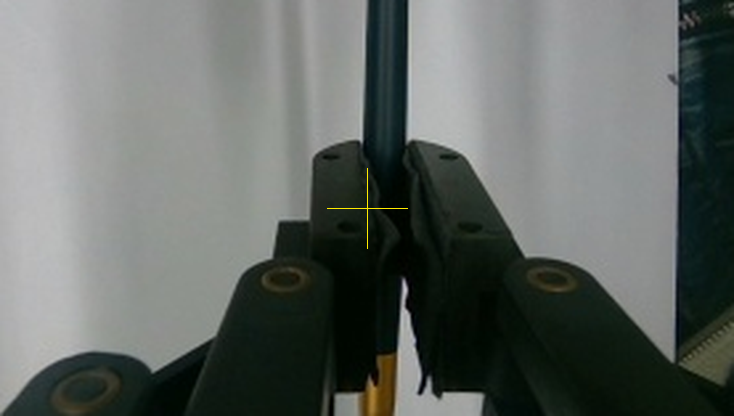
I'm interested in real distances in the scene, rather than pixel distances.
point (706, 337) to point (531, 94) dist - 0.111 m
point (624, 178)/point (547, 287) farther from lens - point (624, 178)
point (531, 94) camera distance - 0.177 m
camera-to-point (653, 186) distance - 0.178 m
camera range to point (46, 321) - 0.186 m
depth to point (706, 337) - 0.206 m
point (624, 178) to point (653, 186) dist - 0.009 m
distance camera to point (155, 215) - 0.183 m
